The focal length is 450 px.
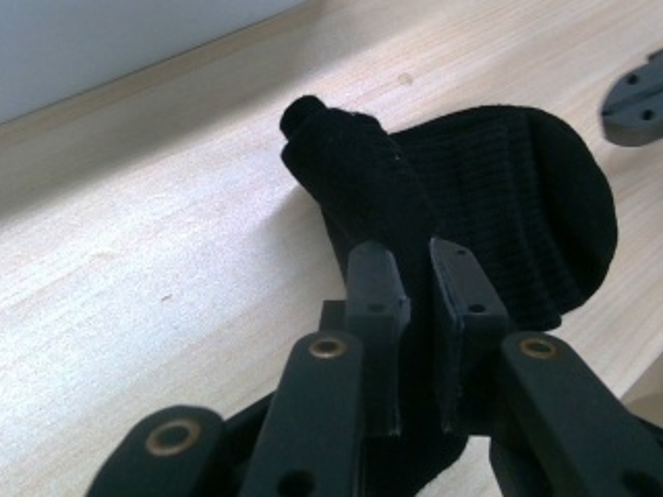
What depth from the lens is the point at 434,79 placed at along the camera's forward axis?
18.1 cm

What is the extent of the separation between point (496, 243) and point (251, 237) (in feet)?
0.26

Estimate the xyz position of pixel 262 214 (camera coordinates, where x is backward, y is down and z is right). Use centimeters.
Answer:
(-15.3, -1.1, -2.3)

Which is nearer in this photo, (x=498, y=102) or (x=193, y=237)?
(x=193, y=237)

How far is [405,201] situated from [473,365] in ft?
0.12

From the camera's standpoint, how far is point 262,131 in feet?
0.52

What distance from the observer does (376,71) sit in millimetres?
176

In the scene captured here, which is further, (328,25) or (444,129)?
(328,25)

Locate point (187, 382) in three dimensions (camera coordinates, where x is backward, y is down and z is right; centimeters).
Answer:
(-13.6, 4.0, -4.2)

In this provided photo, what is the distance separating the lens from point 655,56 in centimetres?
11.9

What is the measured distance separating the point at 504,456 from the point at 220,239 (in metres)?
0.11

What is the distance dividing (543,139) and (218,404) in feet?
0.42

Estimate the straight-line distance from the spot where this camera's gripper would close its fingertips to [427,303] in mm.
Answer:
22

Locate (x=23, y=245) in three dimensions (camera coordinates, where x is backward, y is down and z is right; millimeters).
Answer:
(-136, -1, -89)

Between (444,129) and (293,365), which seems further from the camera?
(444,129)

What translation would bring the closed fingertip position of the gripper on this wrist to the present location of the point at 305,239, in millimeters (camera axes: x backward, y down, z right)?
(-42, -10, -27)

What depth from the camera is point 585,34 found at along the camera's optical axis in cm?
20.6

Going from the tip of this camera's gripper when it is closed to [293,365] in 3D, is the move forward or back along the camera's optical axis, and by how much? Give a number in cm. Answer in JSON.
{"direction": "back", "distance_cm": 4.6}

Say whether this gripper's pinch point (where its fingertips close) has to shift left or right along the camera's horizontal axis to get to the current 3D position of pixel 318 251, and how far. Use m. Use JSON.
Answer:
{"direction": "left", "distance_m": 0.023}

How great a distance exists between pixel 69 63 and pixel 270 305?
0.09 metres

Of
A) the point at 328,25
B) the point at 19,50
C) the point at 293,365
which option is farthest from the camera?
the point at 328,25

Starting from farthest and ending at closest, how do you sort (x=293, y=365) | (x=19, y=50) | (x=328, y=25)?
(x=328, y=25), (x=19, y=50), (x=293, y=365)

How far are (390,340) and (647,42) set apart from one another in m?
0.24

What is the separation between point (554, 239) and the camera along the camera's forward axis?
0.454 feet

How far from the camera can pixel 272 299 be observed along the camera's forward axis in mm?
146

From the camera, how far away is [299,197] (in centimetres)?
15.7

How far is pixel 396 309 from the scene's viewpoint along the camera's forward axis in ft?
0.24
